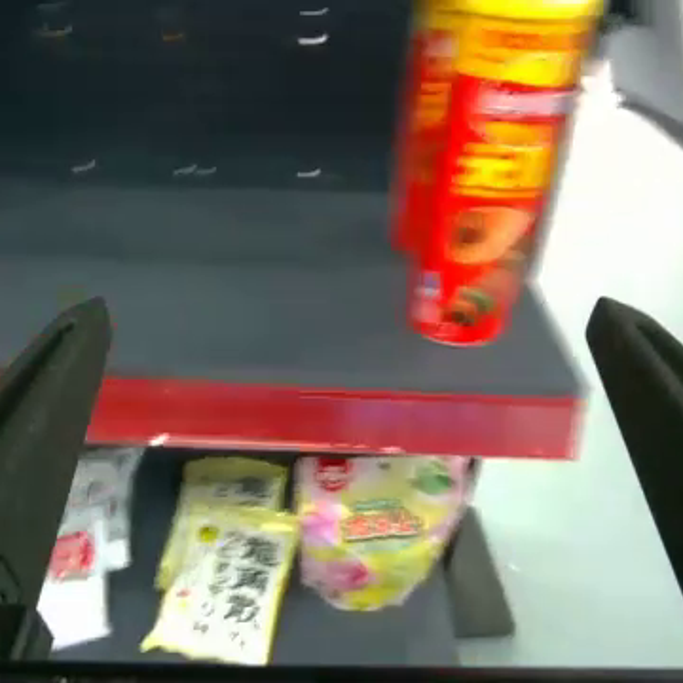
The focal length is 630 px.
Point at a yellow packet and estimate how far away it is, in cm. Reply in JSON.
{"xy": [217, 617], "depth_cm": 69.6}
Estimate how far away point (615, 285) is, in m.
2.208
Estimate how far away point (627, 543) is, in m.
1.473
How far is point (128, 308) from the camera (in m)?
0.447
